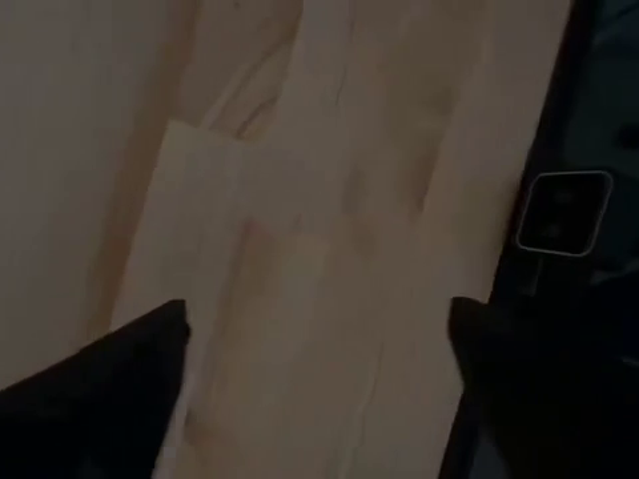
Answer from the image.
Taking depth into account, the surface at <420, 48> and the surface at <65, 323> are 22.3 cm apart.
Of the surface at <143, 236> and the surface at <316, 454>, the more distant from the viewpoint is the surface at <316, 454>.
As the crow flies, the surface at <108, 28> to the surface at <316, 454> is 23.3 cm.
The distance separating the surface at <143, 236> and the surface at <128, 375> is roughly 13.6 cm.
